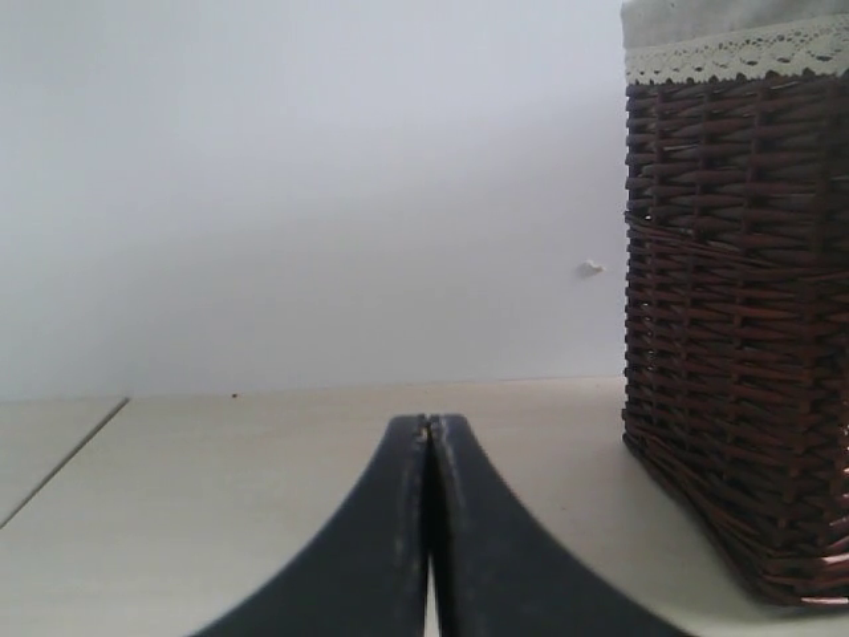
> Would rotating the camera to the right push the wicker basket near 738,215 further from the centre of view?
no
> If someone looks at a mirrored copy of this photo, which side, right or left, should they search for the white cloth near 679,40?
left
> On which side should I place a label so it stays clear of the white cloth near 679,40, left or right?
left
